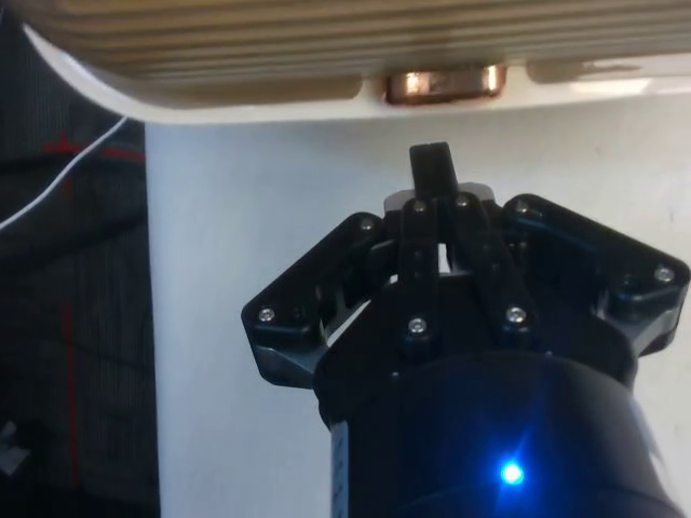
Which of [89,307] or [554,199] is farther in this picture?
[89,307]

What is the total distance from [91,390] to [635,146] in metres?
1.297

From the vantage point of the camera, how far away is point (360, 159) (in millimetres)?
400

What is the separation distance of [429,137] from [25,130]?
1106 mm

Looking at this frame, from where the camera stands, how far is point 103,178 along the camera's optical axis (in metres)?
1.256

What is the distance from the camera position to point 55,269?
4.367 ft

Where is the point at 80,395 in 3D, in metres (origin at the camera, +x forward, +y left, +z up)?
(1.419, 0.572, -0.268)

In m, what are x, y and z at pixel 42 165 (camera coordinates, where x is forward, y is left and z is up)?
(1.224, 0.563, 0.194)

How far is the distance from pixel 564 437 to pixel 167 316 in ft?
1.242

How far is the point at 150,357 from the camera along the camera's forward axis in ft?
4.454

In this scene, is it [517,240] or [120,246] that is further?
[120,246]

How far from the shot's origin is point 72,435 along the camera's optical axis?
145.1 cm

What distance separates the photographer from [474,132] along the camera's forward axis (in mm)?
385

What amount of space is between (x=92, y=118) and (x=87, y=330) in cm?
43.5

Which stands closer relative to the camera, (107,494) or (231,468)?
(231,468)

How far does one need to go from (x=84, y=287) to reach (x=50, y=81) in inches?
15.76

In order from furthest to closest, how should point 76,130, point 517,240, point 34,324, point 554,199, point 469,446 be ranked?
point 34,324, point 76,130, point 554,199, point 517,240, point 469,446

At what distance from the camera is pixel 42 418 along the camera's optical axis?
1.453m

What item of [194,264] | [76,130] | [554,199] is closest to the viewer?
[554,199]

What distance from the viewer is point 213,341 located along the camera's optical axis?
1.481 ft

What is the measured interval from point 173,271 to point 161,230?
0.094 feet

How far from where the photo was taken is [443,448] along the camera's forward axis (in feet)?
0.372

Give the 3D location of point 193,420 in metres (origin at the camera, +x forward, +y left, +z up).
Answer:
(0.471, 0.110, -0.107)
